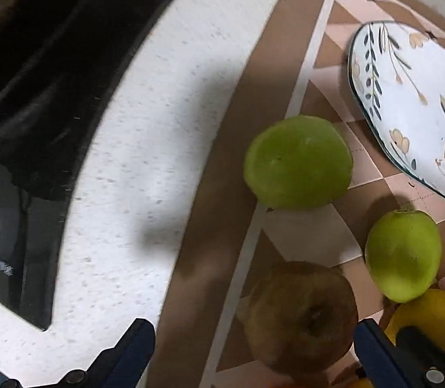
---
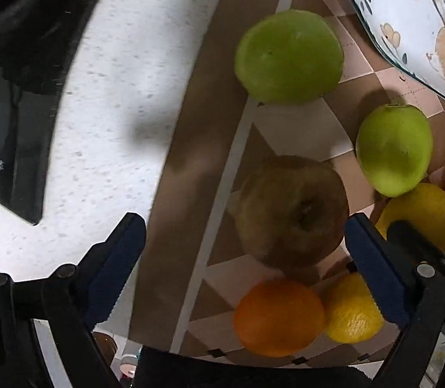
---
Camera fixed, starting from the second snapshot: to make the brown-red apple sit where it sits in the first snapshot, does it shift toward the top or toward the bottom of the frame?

toward the bottom

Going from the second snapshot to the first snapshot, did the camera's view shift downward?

no

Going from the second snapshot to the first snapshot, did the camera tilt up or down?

up

